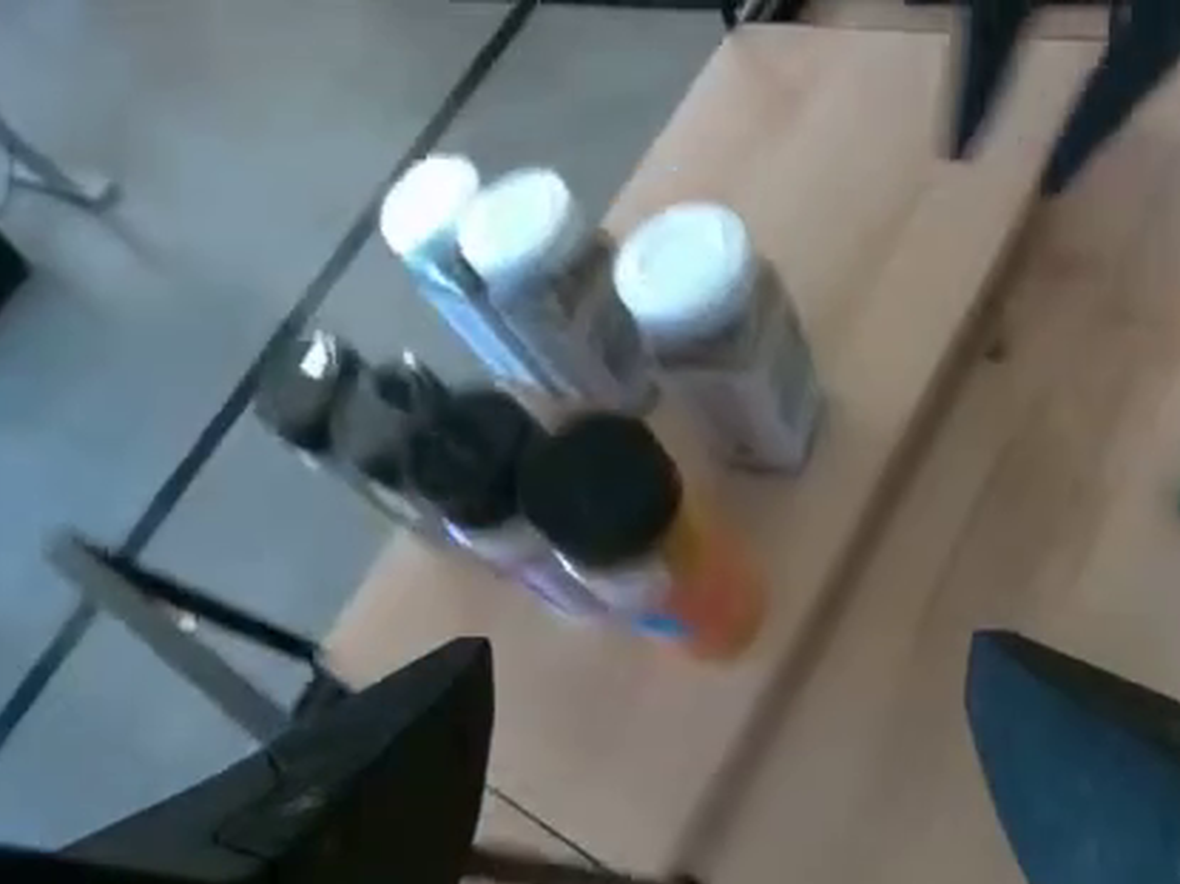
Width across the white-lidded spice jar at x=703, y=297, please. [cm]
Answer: 5.1
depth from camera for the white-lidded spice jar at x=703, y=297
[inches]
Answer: 10.9
